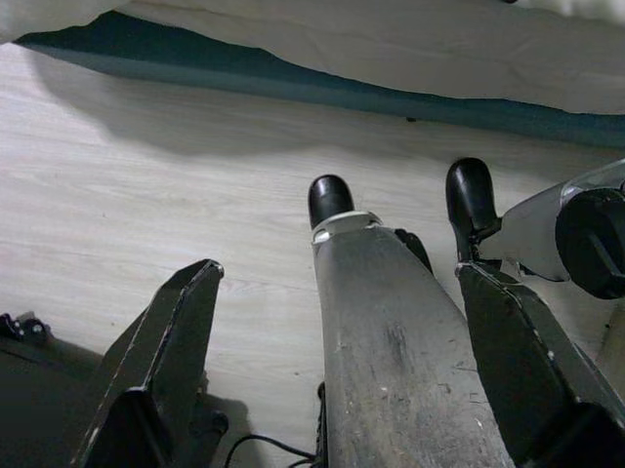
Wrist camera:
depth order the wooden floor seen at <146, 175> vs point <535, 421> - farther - the wooden floor seen at <146, 175>
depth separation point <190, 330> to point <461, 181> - 51.0 cm
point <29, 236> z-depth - 65.3 cm
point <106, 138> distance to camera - 62.7 cm
